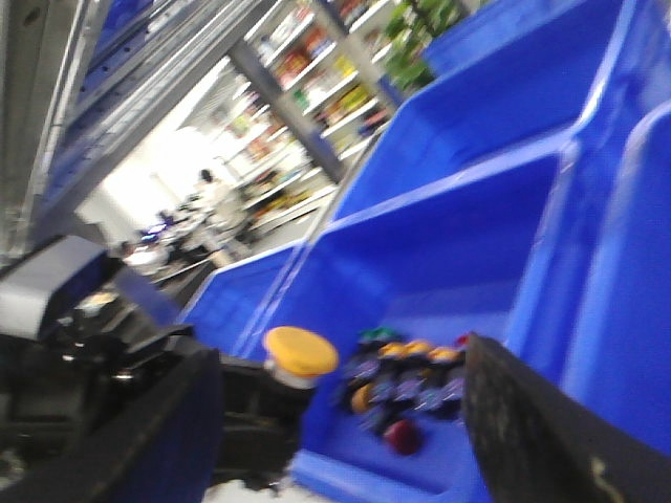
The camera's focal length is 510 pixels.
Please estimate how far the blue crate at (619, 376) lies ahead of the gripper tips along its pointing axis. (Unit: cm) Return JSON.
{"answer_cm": 14.8}

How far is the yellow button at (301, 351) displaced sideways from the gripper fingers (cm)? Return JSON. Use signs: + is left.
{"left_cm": 1.9}

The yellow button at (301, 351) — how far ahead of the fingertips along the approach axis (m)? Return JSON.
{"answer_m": 0.120}

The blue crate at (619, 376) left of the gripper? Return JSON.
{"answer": false}

